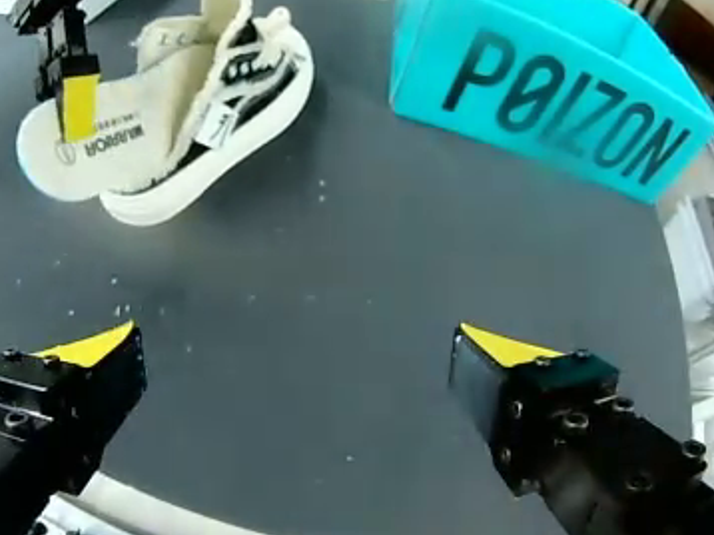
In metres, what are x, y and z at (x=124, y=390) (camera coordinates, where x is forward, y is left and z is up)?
(0.094, 0.058, -0.034)

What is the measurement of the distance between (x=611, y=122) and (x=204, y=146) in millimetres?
411

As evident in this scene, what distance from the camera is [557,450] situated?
0.227ft

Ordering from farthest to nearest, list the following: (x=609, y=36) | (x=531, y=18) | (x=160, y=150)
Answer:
1. (x=609, y=36)
2. (x=531, y=18)
3. (x=160, y=150)

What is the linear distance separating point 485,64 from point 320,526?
399 mm

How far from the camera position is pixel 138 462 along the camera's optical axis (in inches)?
8.59

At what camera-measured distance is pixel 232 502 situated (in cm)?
22.5

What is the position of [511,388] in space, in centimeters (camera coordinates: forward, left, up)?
(8.9, -3.5, -2.8)

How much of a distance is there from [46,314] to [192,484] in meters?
0.153

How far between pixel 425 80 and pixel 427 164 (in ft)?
0.274

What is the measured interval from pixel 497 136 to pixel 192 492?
1.405 feet

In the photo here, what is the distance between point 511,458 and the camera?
85 millimetres

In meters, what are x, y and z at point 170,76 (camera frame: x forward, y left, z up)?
(0.258, 0.133, 0.134)

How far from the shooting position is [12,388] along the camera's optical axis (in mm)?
59

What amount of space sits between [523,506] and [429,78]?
38.7cm

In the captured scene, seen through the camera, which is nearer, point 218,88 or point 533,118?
point 218,88

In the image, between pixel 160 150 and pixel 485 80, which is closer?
pixel 160 150

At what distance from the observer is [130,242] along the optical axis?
28.2cm

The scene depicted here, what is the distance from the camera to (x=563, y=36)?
31.3cm

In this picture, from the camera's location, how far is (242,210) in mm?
321

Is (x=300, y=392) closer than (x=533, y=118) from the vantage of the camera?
Yes

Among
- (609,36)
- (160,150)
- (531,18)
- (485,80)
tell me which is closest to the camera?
(160,150)

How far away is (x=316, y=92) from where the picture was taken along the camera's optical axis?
41.1 cm
